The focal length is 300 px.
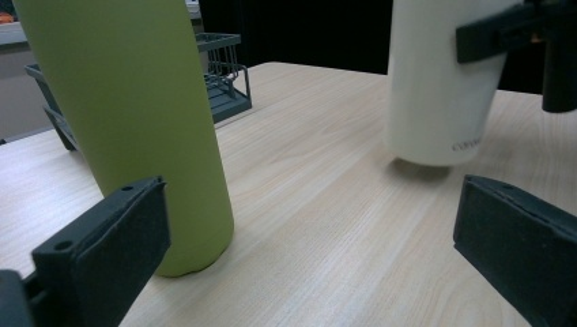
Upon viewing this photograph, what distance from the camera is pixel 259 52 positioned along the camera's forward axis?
1.205m

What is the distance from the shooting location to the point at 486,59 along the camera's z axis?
19.1 centimetres

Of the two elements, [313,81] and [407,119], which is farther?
[313,81]

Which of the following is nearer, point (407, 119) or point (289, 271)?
point (289, 271)

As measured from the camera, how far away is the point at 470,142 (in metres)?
0.227

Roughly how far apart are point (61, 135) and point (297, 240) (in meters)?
0.318

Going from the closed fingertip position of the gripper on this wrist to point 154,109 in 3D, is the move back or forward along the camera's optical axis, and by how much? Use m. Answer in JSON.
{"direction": "forward", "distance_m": 0.022}

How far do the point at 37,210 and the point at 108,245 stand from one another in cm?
27.1

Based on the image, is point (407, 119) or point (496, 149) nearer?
point (407, 119)

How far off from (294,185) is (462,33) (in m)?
0.166

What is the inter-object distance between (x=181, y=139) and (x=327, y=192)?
14.2 centimetres

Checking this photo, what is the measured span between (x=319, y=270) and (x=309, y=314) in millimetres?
30

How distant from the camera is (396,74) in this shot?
0.728 feet

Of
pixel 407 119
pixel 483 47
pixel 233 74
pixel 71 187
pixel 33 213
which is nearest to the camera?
pixel 483 47

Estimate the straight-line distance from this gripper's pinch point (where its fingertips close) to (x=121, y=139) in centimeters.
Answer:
9.2

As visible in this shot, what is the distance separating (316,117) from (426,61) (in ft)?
0.690

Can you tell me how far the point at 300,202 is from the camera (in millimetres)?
244

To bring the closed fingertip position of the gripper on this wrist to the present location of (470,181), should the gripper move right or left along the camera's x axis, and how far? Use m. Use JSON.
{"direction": "right", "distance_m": 0.042}

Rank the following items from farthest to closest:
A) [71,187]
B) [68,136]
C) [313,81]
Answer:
[313,81] > [68,136] > [71,187]

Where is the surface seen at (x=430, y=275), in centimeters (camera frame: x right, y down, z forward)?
(8.5, 6.7, 17.5)

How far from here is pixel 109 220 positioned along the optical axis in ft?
0.214

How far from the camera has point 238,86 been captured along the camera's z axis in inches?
22.24

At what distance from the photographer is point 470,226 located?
0.085m

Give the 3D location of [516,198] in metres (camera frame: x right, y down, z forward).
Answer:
(0.055, 0.008, 0.071)

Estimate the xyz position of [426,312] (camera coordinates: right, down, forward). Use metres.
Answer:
(0.073, 0.079, 0.156)

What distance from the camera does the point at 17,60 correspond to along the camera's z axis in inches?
47.37

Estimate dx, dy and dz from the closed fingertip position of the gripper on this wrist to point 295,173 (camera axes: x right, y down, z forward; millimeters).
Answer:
(-2, 2, 170)
